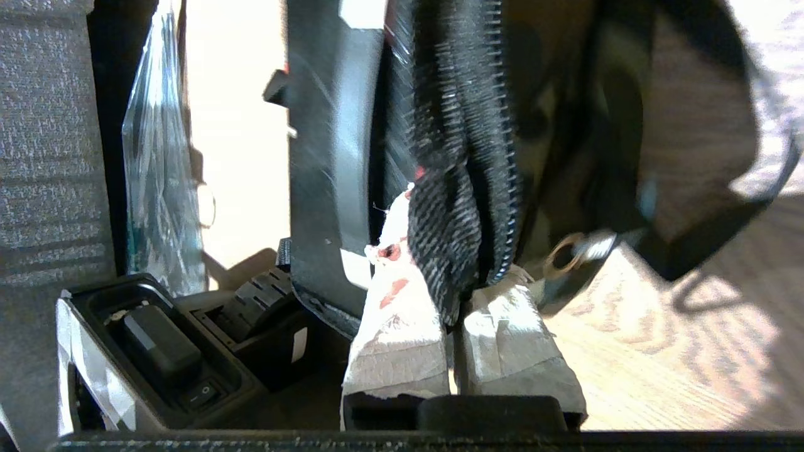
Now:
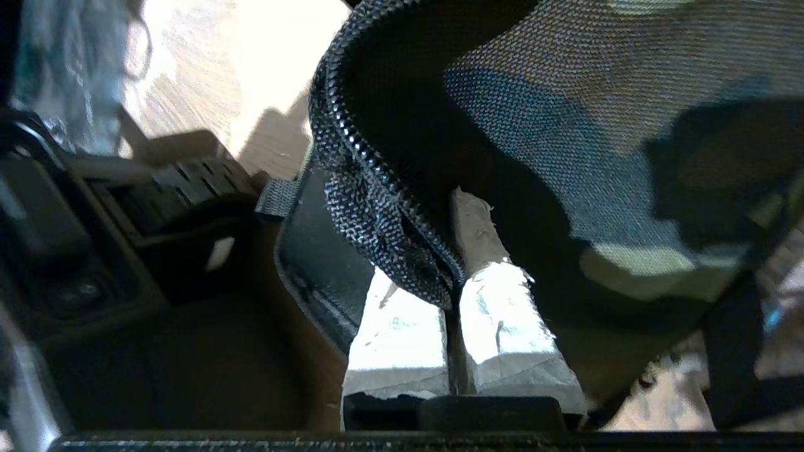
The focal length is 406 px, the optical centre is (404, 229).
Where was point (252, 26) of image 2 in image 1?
[281, 159]
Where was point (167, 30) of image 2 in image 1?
[223, 183]
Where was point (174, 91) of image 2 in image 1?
[238, 226]
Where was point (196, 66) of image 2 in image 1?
[249, 202]
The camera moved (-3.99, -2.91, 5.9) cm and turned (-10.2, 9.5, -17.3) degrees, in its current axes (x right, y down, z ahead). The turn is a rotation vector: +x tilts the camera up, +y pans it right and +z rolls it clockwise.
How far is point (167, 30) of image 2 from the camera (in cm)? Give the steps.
Same point in image 1: (223, 183)
Lens distortion: small
With the camera's turn undone = (223, 183) rotated by (10.2, -9.5, 17.3) degrees = (161, 29)
Disparity in x = 161 - 167 = -6 px, too small to triangulate
Depth by eye ≈ 51.5 cm
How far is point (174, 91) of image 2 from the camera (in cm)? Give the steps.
Same point in image 1: (238, 226)
Lens distortion: small
With the camera's turn undone = (238, 226) rotated by (10.2, -9.5, 17.3) degrees = (169, 84)
Disparity in y = 84 - 91 = -7 px, too small to triangulate
Depth by eye ≈ 53.6 cm
